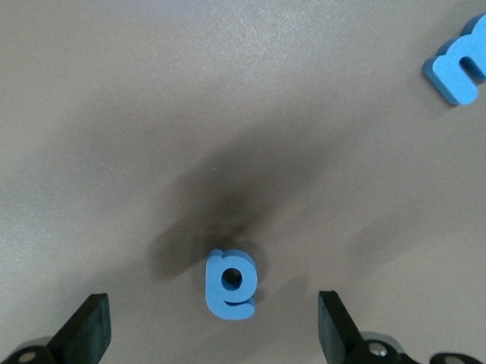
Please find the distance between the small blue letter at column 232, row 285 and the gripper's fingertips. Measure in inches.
About 0.6 in

